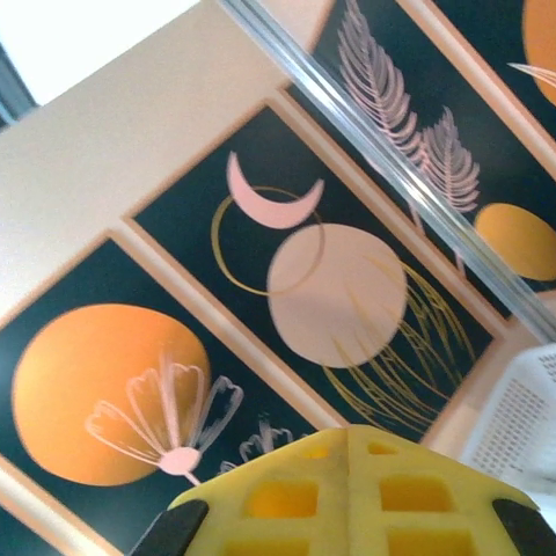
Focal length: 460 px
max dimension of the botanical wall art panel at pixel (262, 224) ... 60 centimetres
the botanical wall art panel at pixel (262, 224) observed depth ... 77 centimetres
